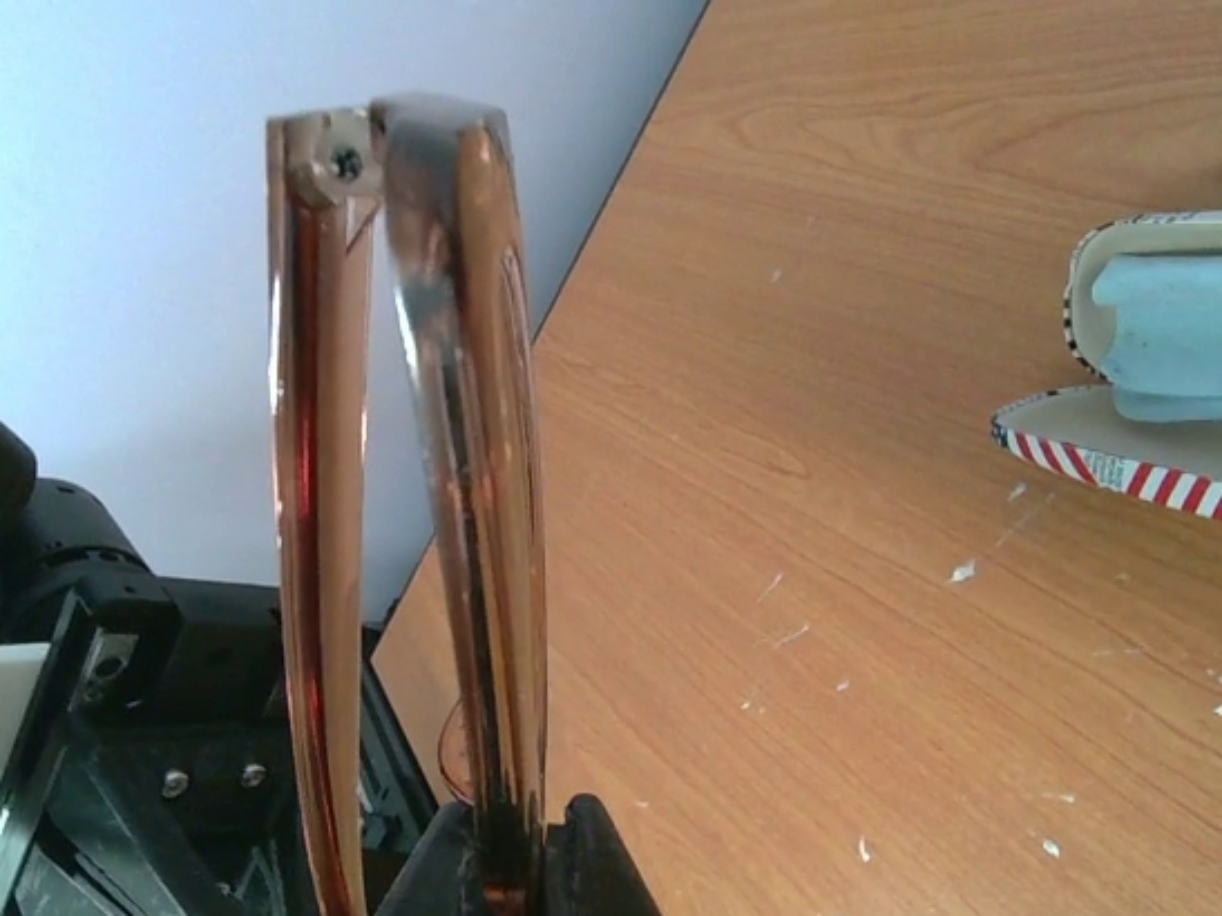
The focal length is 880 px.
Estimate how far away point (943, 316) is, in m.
0.401
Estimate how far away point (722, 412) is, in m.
0.503
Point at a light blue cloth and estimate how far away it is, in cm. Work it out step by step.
Location: (1165, 296)
Opposite edges: (1157, 255), (1157, 421)
Span in the image = 421 - 255 = 166 px
True span ~ 5.6 cm
Depth = focal length * true span / span in the image = 880 * 5.6 / 166 = 29.7 cm
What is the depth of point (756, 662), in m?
0.430
